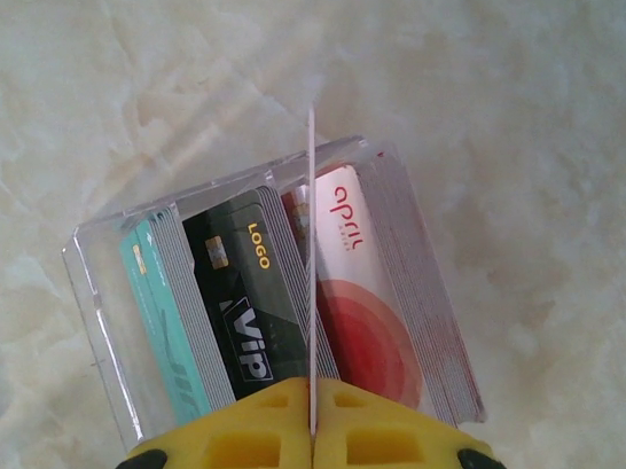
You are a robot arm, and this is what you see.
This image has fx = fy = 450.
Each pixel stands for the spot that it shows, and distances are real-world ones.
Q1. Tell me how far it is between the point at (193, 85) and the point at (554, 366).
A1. 22.3cm.

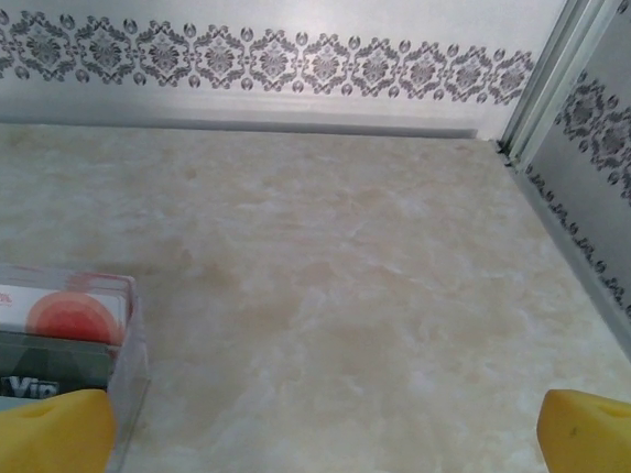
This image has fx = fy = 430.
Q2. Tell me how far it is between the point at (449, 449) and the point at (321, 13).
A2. 42.9cm.

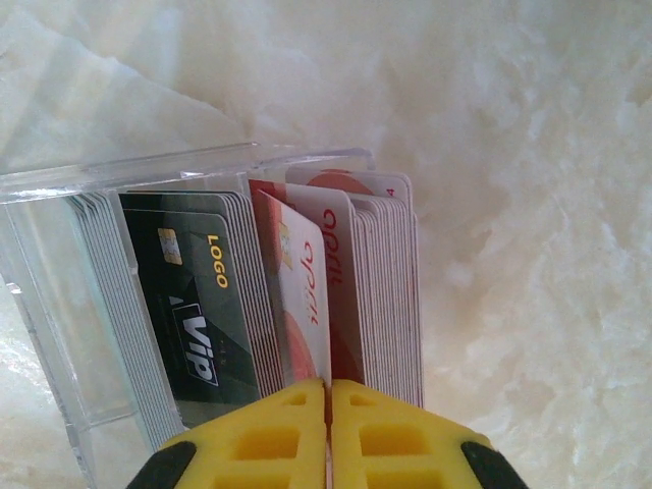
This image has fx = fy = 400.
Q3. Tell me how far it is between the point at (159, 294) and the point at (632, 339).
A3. 27.8cm.

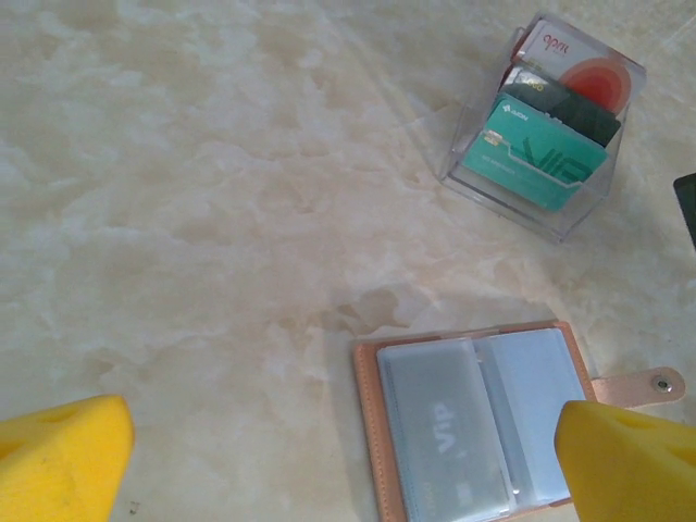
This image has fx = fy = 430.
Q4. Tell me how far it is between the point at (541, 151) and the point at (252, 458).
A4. 27.2cm.

